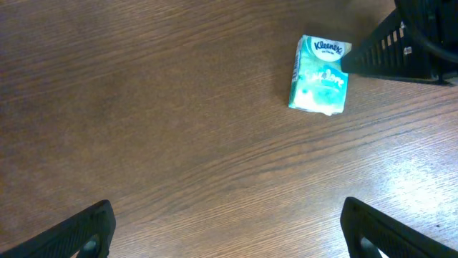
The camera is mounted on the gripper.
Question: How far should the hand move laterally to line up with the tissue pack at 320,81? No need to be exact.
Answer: Right by 94 millimetres.

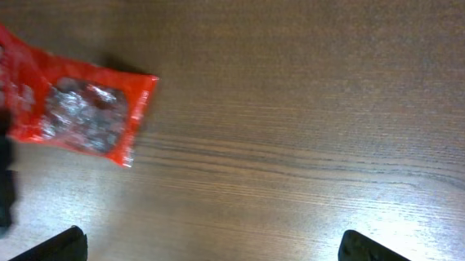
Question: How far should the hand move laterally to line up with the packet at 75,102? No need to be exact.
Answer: Left by 138 millimetres.

